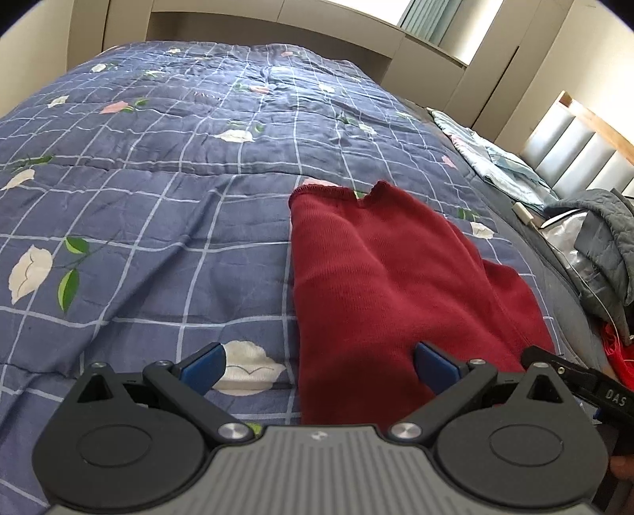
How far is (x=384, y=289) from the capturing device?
161 millimetres

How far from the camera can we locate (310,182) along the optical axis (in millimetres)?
301

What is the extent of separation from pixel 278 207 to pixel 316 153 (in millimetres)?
128

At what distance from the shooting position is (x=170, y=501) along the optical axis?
0.04m

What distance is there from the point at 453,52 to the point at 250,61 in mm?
1601

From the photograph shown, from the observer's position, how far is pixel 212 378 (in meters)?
0.12

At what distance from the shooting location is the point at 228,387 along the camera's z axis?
153mm

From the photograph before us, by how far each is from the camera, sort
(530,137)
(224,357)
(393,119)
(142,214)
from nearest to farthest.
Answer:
(224,357) < (142,214) < (393,119) < (530,137)

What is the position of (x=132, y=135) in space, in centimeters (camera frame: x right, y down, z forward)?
(-23.3, -17.3, 28.1)

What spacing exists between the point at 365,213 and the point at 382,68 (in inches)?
64.62

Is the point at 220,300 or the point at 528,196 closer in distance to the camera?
the point at 220,300

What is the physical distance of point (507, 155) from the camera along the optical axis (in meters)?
0.85

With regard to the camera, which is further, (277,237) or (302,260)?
(277,237)

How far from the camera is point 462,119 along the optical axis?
1602 millimetres

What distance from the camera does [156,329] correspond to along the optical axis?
16.3cm

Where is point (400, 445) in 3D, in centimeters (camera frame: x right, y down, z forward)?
(1.8, 3.8, 5.5)

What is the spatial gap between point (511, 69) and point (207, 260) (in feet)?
7.12

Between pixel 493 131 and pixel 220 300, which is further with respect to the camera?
pixel 493 131

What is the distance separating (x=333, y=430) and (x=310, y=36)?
5.844 feet

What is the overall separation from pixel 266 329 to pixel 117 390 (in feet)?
0.39

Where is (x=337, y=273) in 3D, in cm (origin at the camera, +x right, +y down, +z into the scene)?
(1.0, 0.0, 16.2)

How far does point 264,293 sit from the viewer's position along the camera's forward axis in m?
0.20

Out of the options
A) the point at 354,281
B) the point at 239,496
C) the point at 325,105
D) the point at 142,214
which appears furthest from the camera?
the point at 325,105
